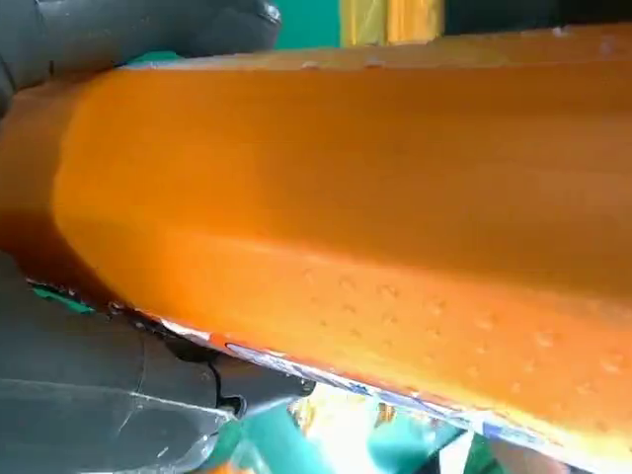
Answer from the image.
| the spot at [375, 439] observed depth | 56.6 cm |
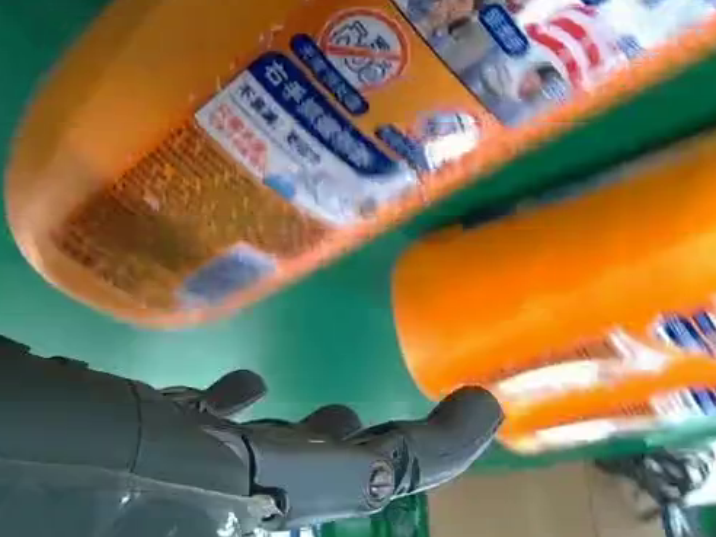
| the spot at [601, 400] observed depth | 28.8 cm |
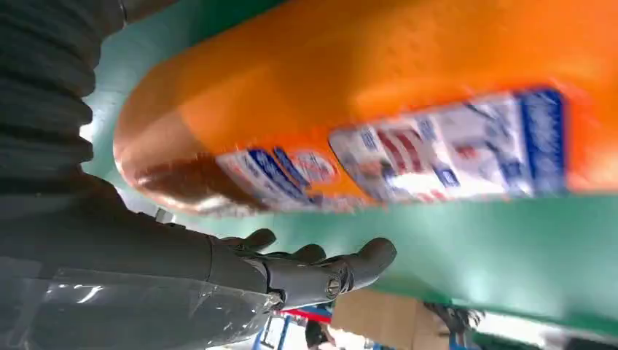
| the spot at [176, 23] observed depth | 14.5 cm |
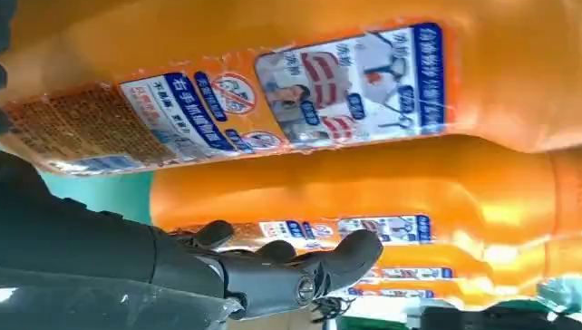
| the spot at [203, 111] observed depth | 13.1 cm |
